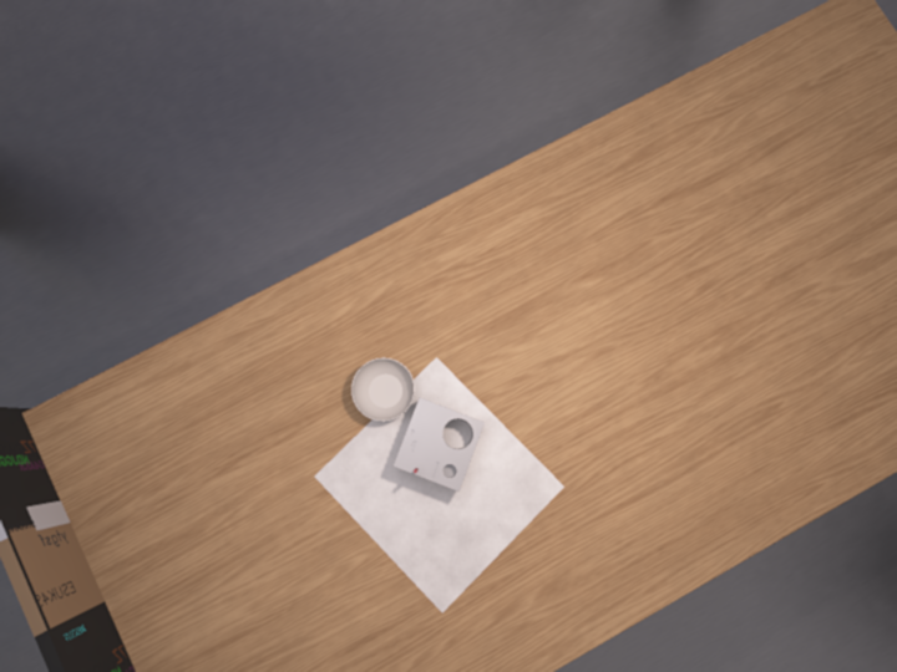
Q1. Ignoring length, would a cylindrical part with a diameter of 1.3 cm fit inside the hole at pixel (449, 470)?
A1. Yes

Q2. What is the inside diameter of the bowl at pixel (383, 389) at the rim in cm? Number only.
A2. 10.4

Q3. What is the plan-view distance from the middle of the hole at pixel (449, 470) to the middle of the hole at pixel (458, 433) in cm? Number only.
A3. 6.1

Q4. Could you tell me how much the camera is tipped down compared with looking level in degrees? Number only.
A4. 82

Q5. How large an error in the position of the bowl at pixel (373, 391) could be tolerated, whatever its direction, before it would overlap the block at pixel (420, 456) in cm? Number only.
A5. 1.0

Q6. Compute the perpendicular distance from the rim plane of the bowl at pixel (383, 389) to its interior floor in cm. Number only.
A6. 4.7

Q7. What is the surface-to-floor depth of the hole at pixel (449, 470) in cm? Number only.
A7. 2.1

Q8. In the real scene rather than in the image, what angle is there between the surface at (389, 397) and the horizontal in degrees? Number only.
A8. 0

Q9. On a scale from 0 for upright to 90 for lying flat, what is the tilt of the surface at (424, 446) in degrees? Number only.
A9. 90

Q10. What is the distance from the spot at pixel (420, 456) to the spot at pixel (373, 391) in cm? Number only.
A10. 15.7

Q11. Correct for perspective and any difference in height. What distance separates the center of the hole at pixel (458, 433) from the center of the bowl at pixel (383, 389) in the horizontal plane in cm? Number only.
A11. 14.6

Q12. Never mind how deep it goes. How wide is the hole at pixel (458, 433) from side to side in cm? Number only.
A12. 5.1

